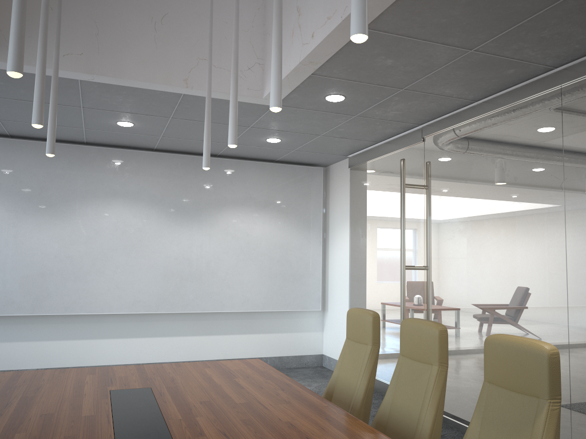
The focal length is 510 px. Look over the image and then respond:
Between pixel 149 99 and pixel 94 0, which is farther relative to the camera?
pixel 149 99

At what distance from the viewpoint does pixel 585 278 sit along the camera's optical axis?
4.13 metres

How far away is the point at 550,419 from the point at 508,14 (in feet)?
8.69

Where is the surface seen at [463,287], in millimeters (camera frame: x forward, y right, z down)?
(5503, 1846, 742)

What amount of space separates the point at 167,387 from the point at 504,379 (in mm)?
2138

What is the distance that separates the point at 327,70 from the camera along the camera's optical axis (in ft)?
15.0

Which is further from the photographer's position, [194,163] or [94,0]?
[194,163]

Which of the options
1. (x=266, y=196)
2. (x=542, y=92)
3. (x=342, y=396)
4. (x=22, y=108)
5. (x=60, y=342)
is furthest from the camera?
(x=266, y=196)

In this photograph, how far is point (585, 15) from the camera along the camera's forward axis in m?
3.51

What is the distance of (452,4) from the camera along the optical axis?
3398mm

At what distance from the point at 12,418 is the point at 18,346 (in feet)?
16.7

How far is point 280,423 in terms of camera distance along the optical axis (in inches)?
107

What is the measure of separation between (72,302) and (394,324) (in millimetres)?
4548

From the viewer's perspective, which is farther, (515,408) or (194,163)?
(194,163)

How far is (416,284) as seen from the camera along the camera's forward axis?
6.31m

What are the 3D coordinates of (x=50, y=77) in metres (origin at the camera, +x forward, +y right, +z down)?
(4.90, -2.34, -1.37)

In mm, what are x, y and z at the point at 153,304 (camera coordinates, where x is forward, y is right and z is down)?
(7674, -2107, 1294)

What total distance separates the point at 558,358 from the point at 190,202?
6.39 metres

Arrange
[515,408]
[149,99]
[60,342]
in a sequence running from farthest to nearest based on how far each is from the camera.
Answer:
[60,342] > [149,99] > [515,408]

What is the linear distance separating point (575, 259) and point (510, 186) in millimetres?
994

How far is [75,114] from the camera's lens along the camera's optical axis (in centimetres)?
610

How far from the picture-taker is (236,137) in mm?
3843

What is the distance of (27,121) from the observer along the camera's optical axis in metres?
6.47
